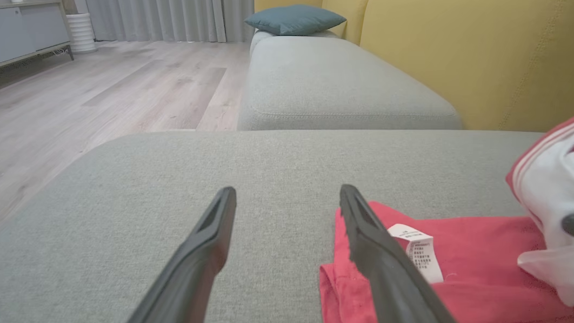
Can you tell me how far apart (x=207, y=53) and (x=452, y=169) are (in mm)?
2926

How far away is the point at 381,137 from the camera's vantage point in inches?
16.82

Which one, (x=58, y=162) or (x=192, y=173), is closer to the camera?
(x=192, y=173)

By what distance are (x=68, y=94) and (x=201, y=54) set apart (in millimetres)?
1390

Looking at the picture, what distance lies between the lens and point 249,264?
0.215 meters

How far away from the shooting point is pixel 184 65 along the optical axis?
7.778 feet

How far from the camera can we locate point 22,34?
1.877m

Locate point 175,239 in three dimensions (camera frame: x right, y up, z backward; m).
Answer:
(-0.102, -0.071, -0.237)

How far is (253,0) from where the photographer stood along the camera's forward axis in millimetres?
3293

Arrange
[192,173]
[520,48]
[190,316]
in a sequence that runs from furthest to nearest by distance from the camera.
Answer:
[520,48], [192,173], [190,316]

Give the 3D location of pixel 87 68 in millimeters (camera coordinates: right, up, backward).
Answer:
(-1674, 777, -2183)

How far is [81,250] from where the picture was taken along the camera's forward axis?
228 mm

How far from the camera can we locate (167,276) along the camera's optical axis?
0.212 ft

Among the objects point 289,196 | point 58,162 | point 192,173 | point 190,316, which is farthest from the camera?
point 58,162

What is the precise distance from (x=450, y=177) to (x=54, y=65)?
3.085m

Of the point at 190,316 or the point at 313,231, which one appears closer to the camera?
the point at 190,316

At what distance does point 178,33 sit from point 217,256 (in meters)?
3.952

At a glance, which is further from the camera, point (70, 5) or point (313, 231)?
point (70, 5)

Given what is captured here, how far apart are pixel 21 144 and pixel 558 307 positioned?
1663mm

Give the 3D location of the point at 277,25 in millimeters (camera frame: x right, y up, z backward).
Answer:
(-58, 791, -1557)

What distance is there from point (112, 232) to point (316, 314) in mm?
202

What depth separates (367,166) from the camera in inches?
13.32

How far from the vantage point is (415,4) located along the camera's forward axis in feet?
3.154
